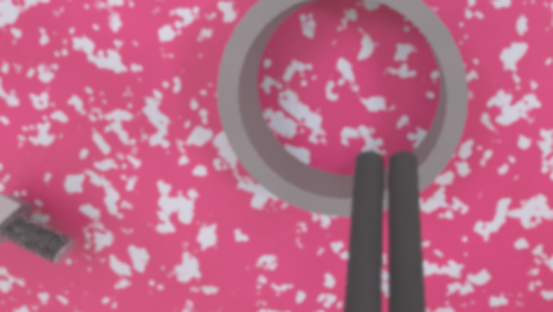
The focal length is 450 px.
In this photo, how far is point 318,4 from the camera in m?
0.175

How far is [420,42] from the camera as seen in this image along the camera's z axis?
169 mm

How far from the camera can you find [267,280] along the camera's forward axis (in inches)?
8.74

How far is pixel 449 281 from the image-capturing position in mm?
200

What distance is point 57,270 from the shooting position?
0.246 meters

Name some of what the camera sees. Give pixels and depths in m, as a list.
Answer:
- bolt (19,228): 0.224 m

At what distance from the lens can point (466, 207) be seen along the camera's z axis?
0.187m

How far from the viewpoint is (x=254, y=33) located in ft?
0.527

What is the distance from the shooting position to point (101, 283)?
0.796 feet
